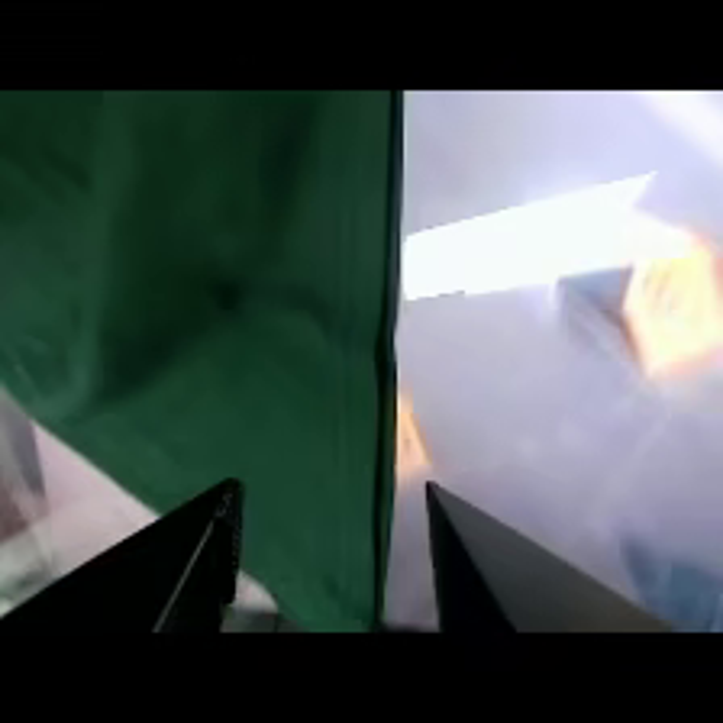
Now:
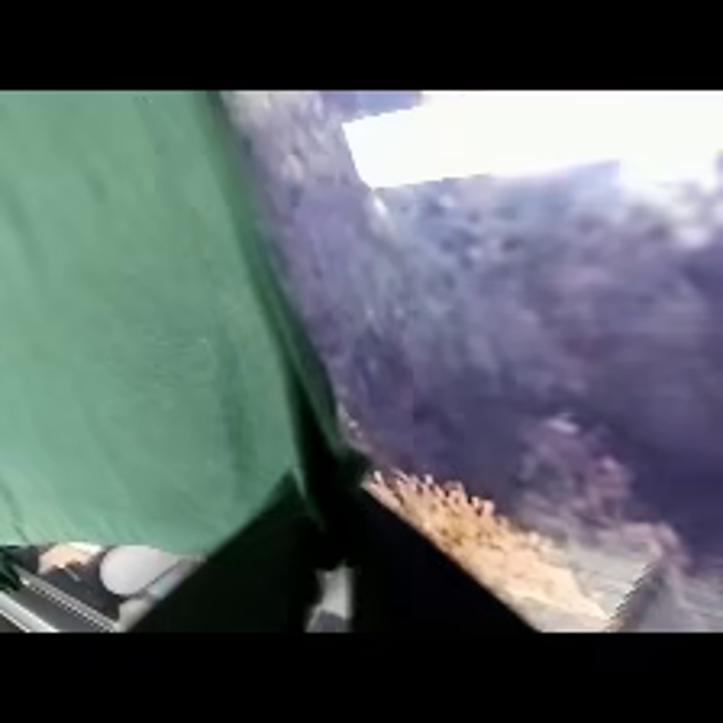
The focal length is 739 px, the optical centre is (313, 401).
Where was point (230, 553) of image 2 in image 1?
on the gripper
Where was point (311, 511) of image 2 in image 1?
on the gripper
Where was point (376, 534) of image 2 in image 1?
on the gripper
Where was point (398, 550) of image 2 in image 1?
on the gripper
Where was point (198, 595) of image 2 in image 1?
on the gripper
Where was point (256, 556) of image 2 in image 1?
on the gripper
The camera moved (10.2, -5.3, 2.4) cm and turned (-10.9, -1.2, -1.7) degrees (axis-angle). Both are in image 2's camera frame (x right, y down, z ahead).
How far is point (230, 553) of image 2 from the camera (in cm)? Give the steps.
Same point in image 1: it moves with the camera, so can't triangulate
Depth by eye ≈ 12.2 cm
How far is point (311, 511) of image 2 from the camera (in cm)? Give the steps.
Same point in image 1: it moves with the camera, so can't triangulate
Depth by eye ≈ 14.6 cm
